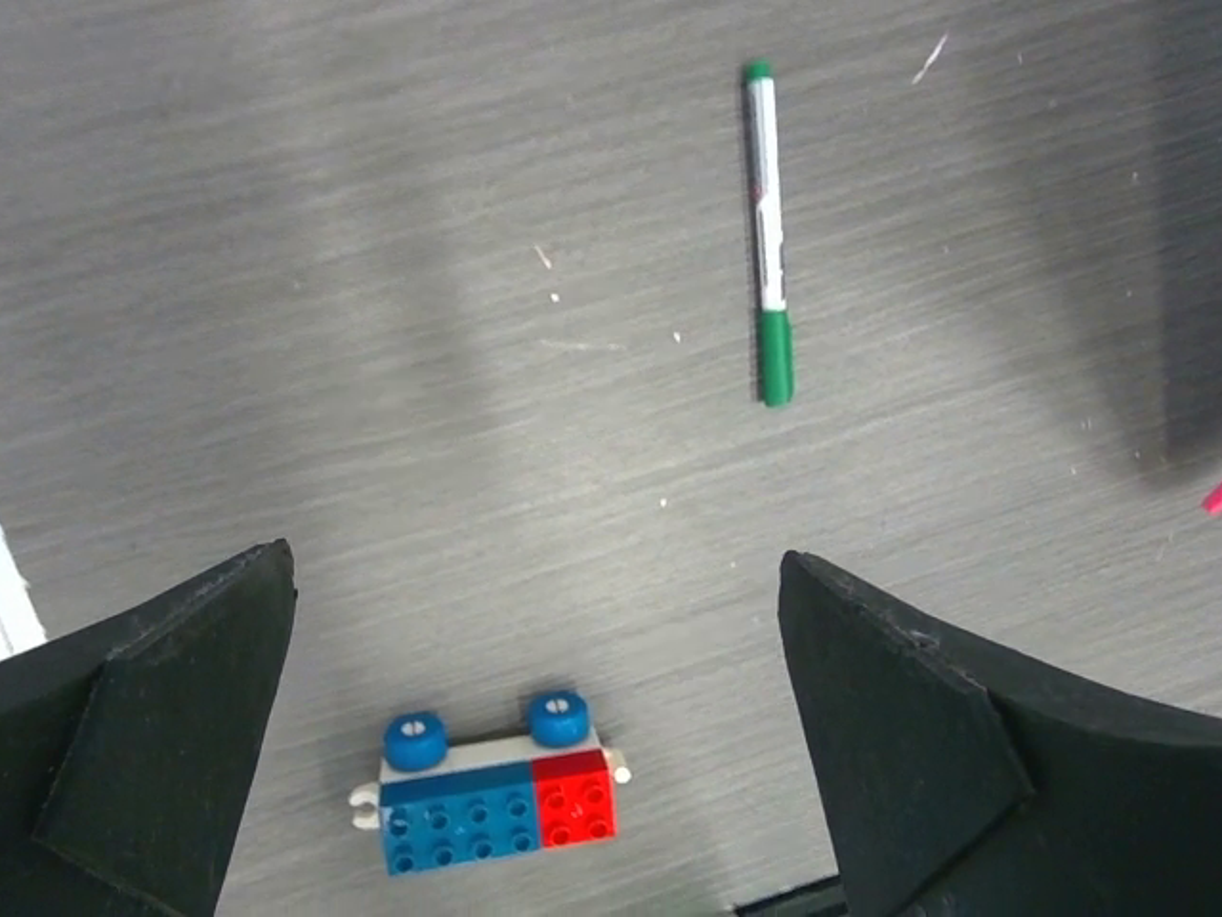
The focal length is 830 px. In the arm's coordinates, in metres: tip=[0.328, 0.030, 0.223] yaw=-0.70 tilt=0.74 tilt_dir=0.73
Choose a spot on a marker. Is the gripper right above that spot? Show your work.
Marker: at (758, 71)
Spot straight below the gripper: (479, 438)
Error right in the image ≈ 0.115 m
Error up in the image ≈ 0.152 m
Image right, in the arm's axes = (cos(yaw), sin(yaw)) = (cos(-0.70), sin(-0.70)) = (0.765, -0.644)
Image up, in the arm's axes = (-sin(yaw), cos(yaw)) = (0.644, 0.765)
Move = error right × image right + error up × image up = 0.115 × (0.765, -0.644) + 0.152 × (0.644, 0.765) = (0.186, 0.042) m
Goal = tip + move = (0.328, 0.030) + (0.186, 0.042) = (0.514, 0.072) m
Length of the move = √(0.186² + 0.042²) = 0.191 m
Lined up (within 0.02 m)? 0.191 ≥ 0.02, so no
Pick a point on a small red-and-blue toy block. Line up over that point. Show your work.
Small red-and-blue toy block: at (505, 797)
Spot straight below the gripper: (479, 438)
Error right in the image ≈ 0.007 m
Error up in the image ≈ -0.143 m
Image right, in the arm's axes = (cos(yaw), sin(yaw)) = (cos(-0.70), sin(-0.70)) = (0.765, -0.644)
Image up, in the arm's axes = (-sin(yaw), cos(yaw)) = (0.644, 0.765)
Move = error right × image right + error up × image up = 0.007 × (0.765, -0.644) + (-0.143) × (0.644, 0.765) = (-0.087, -0.114) m
Goal = tip + move = (0.328, 0.030) + (-0.087, -0.114) = (0.241, -0.084) m
Length of the move = √((-0.087)² + (-0.114)²) = 0.143 m
Lined up already (within 0.02 m)? 0.143 ≥ 0.02, so no
